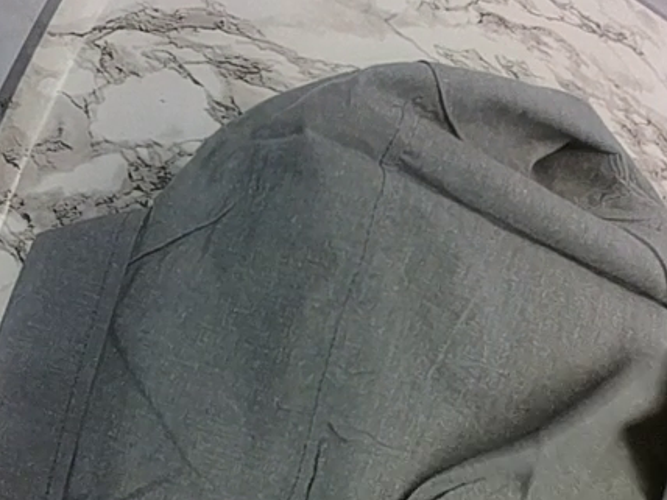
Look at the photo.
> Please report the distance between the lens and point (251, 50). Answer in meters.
about 0.247m
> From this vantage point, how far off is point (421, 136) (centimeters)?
about 20.4cm
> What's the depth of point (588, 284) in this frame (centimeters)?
about 23.4cm
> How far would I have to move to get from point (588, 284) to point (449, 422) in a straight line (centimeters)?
about 9.5cm
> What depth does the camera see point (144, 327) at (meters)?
about 0.186m
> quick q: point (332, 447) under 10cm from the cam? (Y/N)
N
